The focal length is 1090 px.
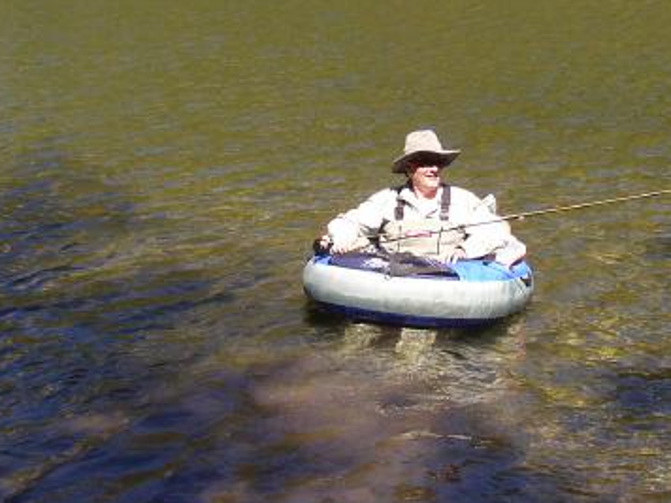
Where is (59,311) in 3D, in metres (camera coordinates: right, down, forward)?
(-3.35, 0.73, 13.70)

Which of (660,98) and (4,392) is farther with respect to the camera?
(660,98)

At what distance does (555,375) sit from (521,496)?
261 centimetres

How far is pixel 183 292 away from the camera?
47.0 feet

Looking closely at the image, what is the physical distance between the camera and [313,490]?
31.2 feet

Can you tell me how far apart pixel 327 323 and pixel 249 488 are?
12.7ft

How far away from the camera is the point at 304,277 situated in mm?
12948

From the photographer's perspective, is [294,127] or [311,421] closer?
[311,421]

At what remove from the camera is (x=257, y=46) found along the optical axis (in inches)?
1311

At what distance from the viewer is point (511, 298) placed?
12697 mm

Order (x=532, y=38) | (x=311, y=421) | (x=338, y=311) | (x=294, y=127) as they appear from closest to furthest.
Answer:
(x=311, y=421), (x=338, y=311), (x=294, y=127), (x=532, y=38)

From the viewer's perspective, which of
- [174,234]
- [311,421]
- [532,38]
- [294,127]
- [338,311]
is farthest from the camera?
[532,38]

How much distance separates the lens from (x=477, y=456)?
10.1m

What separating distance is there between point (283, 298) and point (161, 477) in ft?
14.9

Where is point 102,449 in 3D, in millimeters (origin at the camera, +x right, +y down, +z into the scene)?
(-2145, 1834, 10385)

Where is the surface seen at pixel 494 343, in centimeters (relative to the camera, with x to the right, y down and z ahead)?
(185, 107, 1257)

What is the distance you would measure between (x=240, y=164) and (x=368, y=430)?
10.7 metres

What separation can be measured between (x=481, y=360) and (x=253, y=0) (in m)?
33.2

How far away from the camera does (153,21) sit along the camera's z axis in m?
38.3

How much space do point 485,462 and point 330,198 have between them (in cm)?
909

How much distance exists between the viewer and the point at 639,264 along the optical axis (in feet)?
49.1

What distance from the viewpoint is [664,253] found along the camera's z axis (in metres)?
15.3

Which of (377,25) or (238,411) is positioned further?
(377,25)
